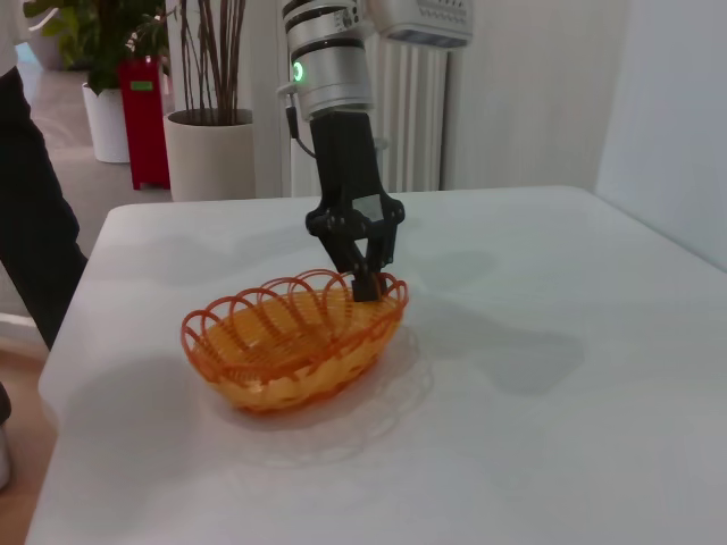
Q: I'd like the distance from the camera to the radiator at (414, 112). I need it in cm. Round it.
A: About 204 cm
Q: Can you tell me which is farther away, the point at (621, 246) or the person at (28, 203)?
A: The person at (28, 203)
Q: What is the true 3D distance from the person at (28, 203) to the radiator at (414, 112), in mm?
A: About 1143 mm
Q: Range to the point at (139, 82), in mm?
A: About 3135 mm
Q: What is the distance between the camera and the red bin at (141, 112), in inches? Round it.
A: About 125 in
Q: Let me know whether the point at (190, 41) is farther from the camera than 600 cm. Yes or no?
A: No
